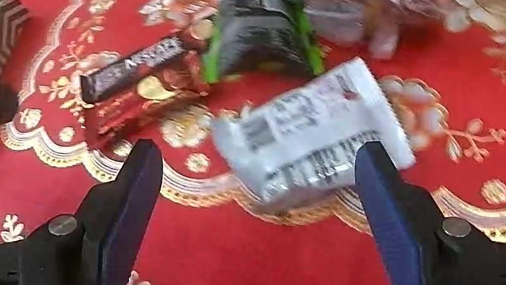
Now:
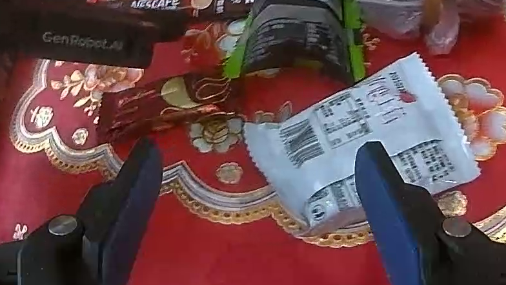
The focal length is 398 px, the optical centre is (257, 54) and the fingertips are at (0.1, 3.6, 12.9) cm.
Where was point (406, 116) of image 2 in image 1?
[348, 112]
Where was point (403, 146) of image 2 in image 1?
[344, 136]
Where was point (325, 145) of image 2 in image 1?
[277, 135]
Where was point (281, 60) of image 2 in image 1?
[249, 65]
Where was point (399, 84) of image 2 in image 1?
[343, 85]
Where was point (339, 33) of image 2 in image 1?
[298, 41]
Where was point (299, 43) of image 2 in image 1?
[265, 50]
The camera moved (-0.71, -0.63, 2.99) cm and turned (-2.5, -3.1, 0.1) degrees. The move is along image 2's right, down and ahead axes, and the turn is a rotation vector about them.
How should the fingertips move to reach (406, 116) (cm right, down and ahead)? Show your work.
Match in image 1: (348, 112)
Lens distortion: too large to triangulate
Estimated depth ≈ 15.1 cm
Right of the camera ≈ 6.0 cm
Down from the camera ≈ 2.5 cm
From the fingertips = (right, down, depth) − fingertips = (6.0, 2.5, 15.1) − (0.1, 3.6, 12.9) = (5.9, -1.1, 2.2) cm
Between the fingers? no
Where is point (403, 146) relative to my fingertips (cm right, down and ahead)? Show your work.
Match in image 1: (344, 136)
Lens distortion: too large to triangulate
Estimated depth ≈ 14.2 cm
Right of the camera ≈ 5.5 cm
Down from the camera ≈ 3.5 cm
From the fingertips = (right, down, depth) − fingertips = (5.5, 3.5, 14.2) − (0.1, 3.6, 12.9) = (5.4, -0.1, 1.3) cm
Between the fingers? no
